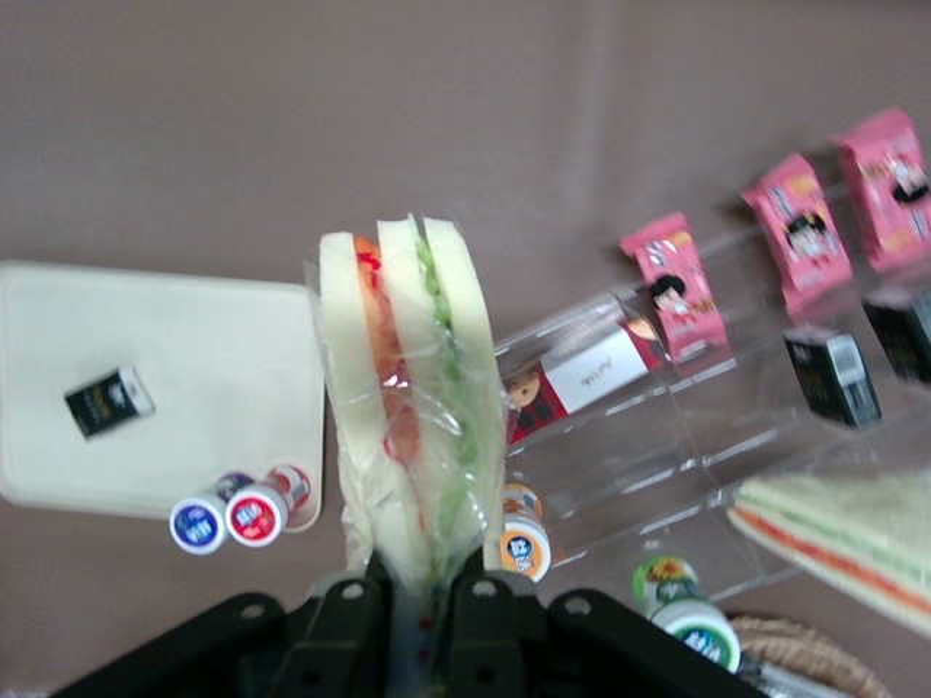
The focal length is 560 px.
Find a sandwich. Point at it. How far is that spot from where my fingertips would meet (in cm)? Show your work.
Where the fingertips would meet: at (436, 542), depth ~ 15.5 cm
Sandwich: at (415, 388), depth ~ 14.7 cm
Forward = object depth - fingertip depth = 14.7 - 15.5 = -0.8 cm
Right of the fingertips ~ -0.5 cm
Down from the fingertips ~ -4.3 cm
Total distance = sqrt(forward**2 + right**2 + down**2) = sqrt((-0.8)**2 + (-0.5)**2 + (-4.3)**2) = 4.4 cm
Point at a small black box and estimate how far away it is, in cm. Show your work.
Pixel: (825, 355)
Opposite edges: (802, 386), (863, 364)
Span in the image = sqrt((863 - 802)**2 + (386 - 364)**2) = 65 px
Actual span ~ 5.0 cm
Depth = focal length * actual span / span in the image = 560 * 5.0 / 65 = 43.1 cm
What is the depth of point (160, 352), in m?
0.603
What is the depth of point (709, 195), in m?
0.537
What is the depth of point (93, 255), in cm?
59.6
